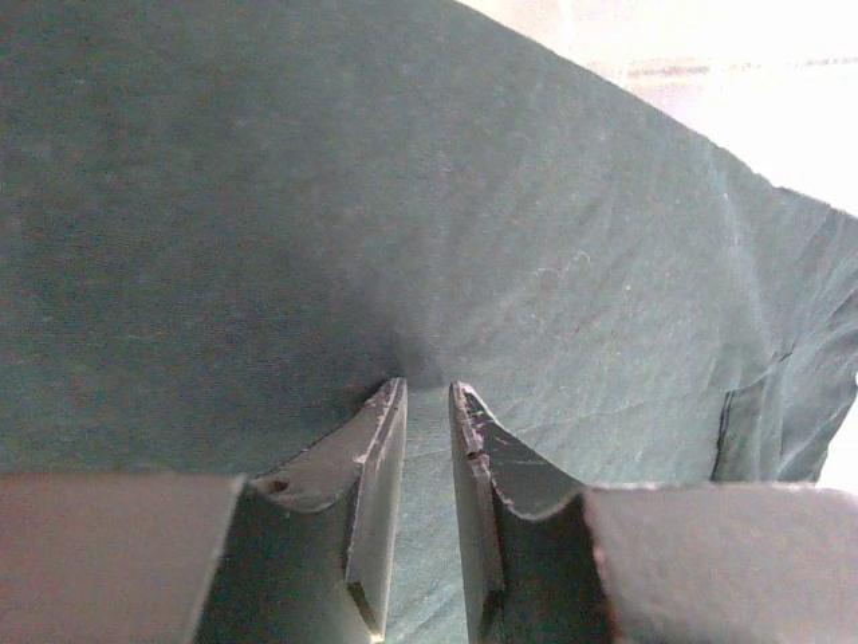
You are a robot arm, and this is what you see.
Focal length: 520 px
Input: Would lining up on the black shirt at (268, 201) mean heading right?
Output: No
Input: What is the depth gap between the gripper fingertips and the black shirt at (268, 201), along the approach direction only in inches? Tell me briefly.
Output: Still 0.4 inches.
